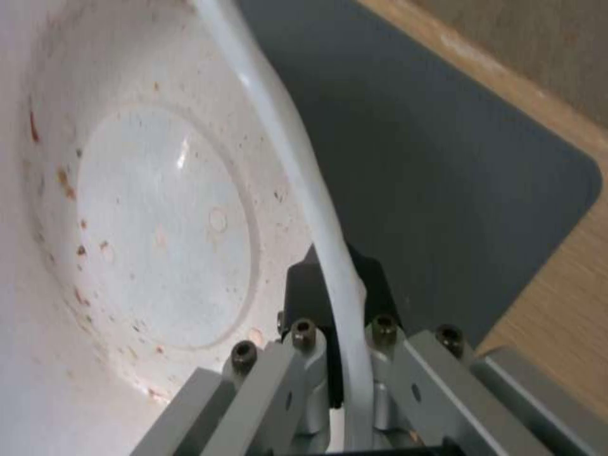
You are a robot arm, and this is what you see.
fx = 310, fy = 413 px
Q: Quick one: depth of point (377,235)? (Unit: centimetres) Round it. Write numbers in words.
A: twenty-two centimetres
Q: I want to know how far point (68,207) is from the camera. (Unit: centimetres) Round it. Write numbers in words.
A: seventeen centimetres
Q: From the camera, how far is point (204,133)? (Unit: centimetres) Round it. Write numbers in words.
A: fifteen centimetres
